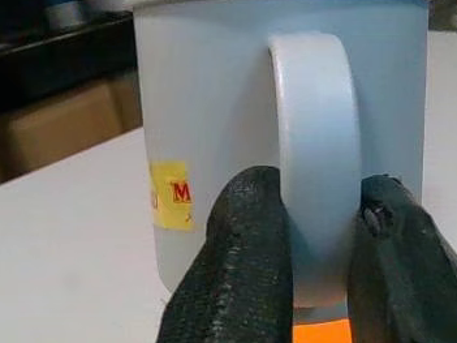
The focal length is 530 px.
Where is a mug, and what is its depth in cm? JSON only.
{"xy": [296, 74], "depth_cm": 8.7}
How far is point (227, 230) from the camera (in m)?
0.075
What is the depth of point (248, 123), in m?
0.106
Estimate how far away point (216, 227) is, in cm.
7.8
